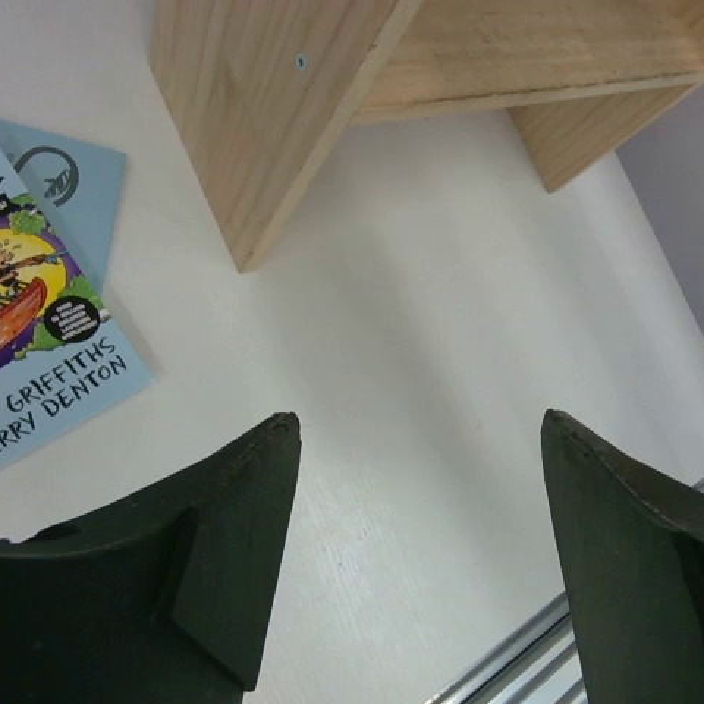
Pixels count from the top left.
**Question:** Horizontal alignment with the light blue book seen at <34, 352> requires moving which way, left or right? Reply in plain English.
**Answer:** Hmm, left.

**Question:** How far forward must the end effector still travel before its fingertips draw level with the light blue book seen at <34, 352>, in metres? Reply in plain English.
**Answer:** Close to 0.147 m.

